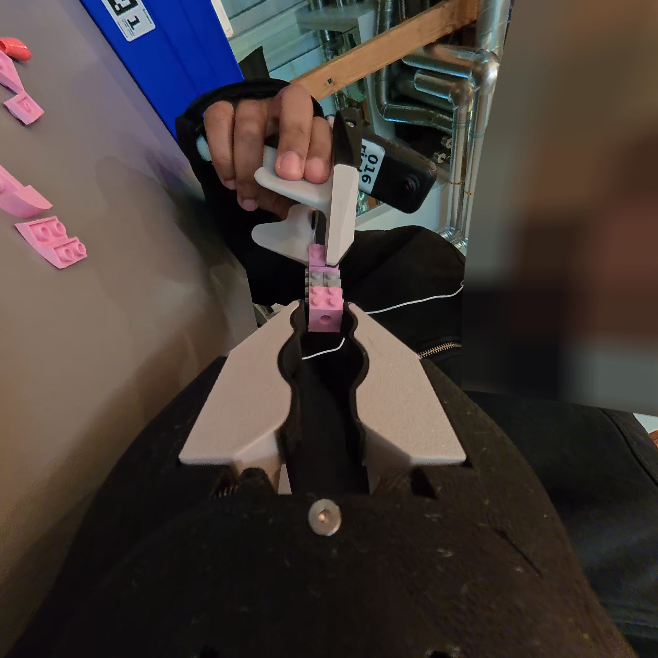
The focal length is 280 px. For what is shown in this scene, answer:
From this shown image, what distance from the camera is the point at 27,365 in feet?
0.254

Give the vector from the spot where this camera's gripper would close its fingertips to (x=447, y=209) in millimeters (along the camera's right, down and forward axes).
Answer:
(1378, -1380, 3070)

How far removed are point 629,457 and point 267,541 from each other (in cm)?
32.0

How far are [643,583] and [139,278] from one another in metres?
0.376

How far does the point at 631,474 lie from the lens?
219 millimetres

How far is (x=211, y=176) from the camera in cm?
25.2

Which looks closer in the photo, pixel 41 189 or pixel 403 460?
pixel 403 460

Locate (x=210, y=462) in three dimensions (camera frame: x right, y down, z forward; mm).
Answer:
(-27, 30, 63)

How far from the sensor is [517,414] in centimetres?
25.1

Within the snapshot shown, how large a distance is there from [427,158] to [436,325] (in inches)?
154.19

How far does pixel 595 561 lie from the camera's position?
0.195 m

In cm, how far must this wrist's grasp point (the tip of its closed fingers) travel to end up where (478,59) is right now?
287.4

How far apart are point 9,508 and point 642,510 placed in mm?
351

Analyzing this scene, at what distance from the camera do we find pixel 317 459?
23.5 centimetres

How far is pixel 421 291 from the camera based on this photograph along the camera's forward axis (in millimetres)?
333

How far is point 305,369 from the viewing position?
0.295 m

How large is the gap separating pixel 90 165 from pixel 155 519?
0.596 feet

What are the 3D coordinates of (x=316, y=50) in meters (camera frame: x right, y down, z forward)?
(-0.213, -4.882, 4.834)

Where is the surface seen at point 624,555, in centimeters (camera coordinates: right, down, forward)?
(20.9, 16.1, 19.6)

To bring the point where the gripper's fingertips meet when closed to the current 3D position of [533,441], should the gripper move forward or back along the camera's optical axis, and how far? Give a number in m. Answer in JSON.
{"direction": "forward", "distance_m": 0.087}

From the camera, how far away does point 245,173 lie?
0.633 feet

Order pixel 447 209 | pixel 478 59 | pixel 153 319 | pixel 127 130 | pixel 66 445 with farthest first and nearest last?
pixel 447 209, pixel 478 59, pixel 127 130, pixel 153 319, pixel 66 445

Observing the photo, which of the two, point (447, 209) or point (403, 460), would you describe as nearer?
point (403, 460)

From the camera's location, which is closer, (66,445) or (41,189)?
(66,445)

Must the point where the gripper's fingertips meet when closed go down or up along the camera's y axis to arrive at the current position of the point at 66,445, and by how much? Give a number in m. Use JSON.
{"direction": "down", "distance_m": 0.047}

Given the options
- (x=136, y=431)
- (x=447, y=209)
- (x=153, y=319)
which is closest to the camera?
(x=136, y=431)

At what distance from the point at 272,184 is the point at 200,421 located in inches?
5.25
